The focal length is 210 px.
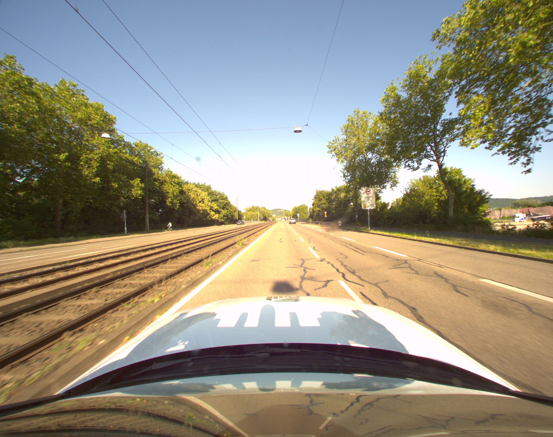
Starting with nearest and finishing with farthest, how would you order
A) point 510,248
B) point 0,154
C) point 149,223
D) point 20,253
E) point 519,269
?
point 519,269 < point 510,248 < point 20,253 < point 0,154 < point 149,223

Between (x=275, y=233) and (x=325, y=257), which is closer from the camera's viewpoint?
(x=325, y=257)

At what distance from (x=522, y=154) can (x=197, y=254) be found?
1855cm

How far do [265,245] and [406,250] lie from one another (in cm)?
721

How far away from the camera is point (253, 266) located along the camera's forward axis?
679cm

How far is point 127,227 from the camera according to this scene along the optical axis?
33301 mm

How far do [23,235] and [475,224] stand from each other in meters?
42.0

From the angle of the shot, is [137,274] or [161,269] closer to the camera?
[137,274]

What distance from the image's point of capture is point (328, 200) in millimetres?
64122

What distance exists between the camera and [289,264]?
7024 millimetres

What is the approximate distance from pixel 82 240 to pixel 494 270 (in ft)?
106

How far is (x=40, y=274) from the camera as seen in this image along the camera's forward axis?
6.45 meters

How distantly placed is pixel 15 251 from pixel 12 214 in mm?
13333

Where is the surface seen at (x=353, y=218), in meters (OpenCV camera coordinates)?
(13.09, 0.25, 36.89)

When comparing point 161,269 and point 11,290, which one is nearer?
point 11,290

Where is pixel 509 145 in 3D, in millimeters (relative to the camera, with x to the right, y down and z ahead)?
(10761, -3314, 9711)

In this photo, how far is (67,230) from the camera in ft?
84.0

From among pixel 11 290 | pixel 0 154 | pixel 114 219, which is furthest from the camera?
pixel 114 219

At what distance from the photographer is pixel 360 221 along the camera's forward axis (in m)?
35.1

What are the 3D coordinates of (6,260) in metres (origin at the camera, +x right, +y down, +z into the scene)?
(-13.71, 2.14, 10.35)

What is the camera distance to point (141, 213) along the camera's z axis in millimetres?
35164

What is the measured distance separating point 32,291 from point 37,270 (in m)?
3.26

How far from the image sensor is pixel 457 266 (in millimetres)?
6213
